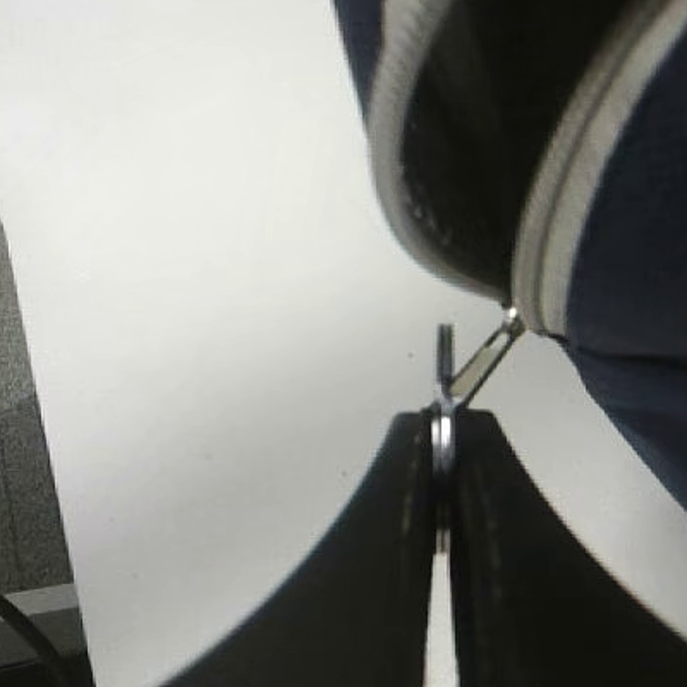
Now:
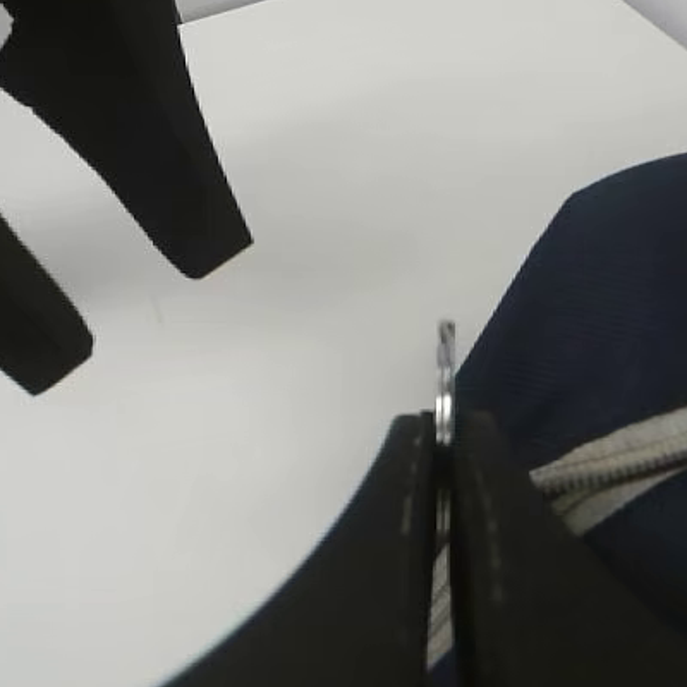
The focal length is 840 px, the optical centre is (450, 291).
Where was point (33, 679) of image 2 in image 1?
[166, 235]
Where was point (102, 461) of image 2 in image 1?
[209, 11]
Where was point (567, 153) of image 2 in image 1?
out of view
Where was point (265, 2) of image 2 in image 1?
out of view
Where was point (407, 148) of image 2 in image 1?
out of view
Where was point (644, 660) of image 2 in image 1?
on the gripper
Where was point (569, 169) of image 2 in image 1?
out of view
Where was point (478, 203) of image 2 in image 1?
out of view
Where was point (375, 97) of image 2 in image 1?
out of view
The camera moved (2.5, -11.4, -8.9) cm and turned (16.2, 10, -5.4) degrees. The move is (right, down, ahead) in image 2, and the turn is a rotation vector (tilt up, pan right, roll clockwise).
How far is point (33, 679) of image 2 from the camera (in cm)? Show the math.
Match in image 1: (166, 235)
Lens distortion: small
With the camera's turn undone = (166, 235) rotated by (-16.2, -10, 5.4) degrees = (-21, 444)
Disparity in y = 444 - 679 = -235 px
Pixels from centre = 444 - 291 = 153 px
Depth = (focal length * move down - pixels from centre * move ahead) / disparity = (840 * (-11.4) - 153 * (-8.9)) / (-235) = (-9576 - (-1361.7)) / (-235) = -8214.3 / (-235) = 35.0 cm
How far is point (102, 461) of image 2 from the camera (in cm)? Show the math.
Match in image 1: (209, 11)
Lens distortion: small
With the camera's turn undone = (209, 11) rotated by (-16.2, -10, 5.4) degrees = (76, 221)
Disparity in y = 221 - 461 = -240 px
Pixels from centre = 221 - 291 = -70 px
Depth = (focal length * move down - pixels from centre * move ahead) / disparity = (840 * (-11.4) - (-70) * (-8.9)) / (-240) = (-9576 - 623) / (-240) = -10199 / (-240) = 42.5 cm
